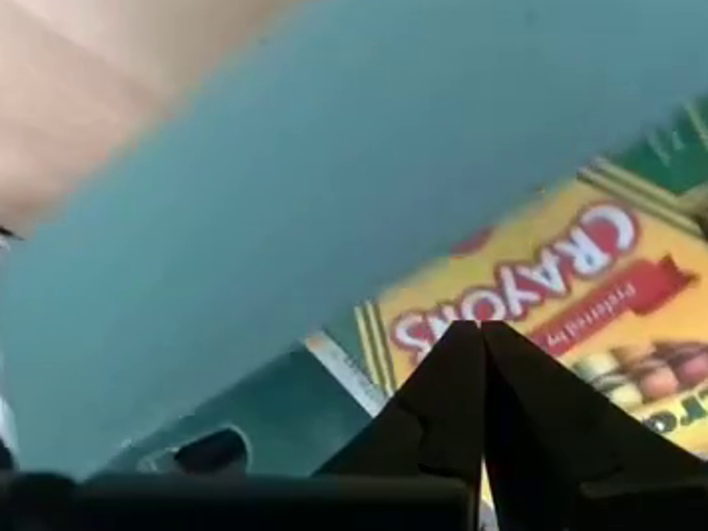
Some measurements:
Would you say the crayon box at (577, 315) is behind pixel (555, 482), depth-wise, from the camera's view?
yes
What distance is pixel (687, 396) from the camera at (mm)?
About 121mm.
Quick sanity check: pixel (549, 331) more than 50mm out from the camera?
yes
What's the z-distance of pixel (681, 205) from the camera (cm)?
11.0cm, roughly.
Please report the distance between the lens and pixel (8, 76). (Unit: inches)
About 5.2in from the camera.
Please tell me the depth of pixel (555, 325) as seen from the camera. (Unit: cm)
12.3cm from the camera.
